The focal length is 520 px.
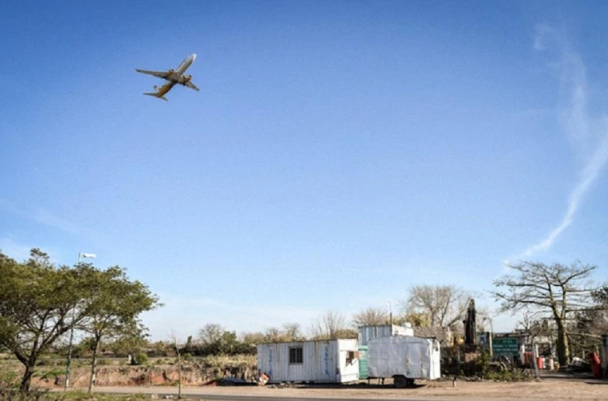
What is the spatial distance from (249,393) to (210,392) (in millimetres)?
2764

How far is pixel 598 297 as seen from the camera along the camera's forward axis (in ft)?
165

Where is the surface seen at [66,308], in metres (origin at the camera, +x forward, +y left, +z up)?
(24.94, 11.48, -5.23)

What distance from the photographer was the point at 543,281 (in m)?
44.7

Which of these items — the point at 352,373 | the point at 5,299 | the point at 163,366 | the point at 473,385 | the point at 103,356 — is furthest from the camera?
the point at 103,356

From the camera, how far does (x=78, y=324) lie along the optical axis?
25484 millimetres

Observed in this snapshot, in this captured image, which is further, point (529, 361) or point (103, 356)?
point (103, 356)

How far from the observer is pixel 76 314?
25375 millimetres

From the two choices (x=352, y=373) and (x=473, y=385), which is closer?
(x=473, y=385)

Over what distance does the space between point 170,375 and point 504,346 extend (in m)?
26.9

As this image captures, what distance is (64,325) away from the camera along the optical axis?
82.5 feet

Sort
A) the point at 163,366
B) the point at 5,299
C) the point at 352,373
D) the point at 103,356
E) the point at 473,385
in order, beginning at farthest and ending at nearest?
the point at 103,356 > the point at 163,366 > the point at 352,373 > the point at 473,385 > the point at 5,299

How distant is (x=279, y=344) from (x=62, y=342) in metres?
14.8

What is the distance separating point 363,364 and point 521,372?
10.5m

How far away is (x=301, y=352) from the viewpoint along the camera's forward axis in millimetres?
35812

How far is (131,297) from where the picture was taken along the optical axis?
27.0 m

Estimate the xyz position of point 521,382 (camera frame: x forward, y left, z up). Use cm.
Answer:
(3019, -1272, -1064)

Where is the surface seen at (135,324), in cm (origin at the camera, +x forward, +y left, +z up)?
(2764, 901, -664)

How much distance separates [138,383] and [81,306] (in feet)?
59.9

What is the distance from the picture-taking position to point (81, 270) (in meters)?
26.0

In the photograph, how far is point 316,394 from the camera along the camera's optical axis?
2794 cm

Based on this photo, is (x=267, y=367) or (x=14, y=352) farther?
(x=267, y=367)

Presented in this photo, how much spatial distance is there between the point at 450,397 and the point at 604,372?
1488 centimetres
